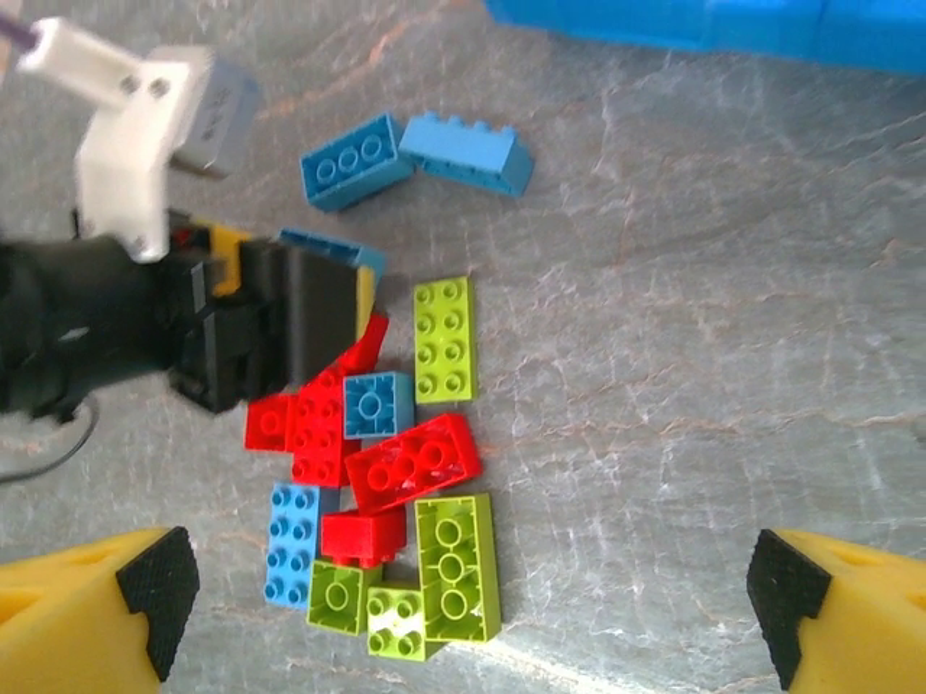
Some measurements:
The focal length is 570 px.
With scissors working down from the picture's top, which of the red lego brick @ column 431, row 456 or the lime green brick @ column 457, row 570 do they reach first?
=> the red lego brick
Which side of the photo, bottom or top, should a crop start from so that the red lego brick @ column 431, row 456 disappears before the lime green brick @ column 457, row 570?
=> top
